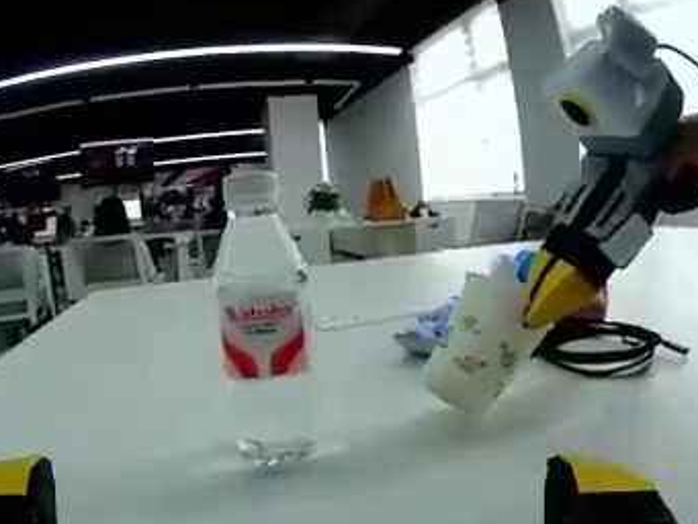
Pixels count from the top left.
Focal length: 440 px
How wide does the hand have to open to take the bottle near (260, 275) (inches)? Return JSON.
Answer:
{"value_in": 1.9}
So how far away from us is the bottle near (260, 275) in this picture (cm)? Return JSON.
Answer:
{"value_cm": 23.3}
